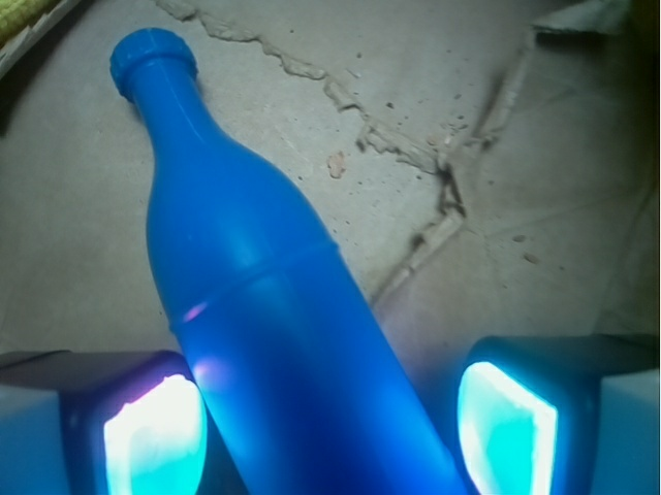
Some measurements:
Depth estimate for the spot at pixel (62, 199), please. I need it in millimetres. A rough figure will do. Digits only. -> 77
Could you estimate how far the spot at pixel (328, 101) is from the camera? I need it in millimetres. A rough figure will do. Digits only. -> 81
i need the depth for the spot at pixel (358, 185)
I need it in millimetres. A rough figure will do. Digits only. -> 81
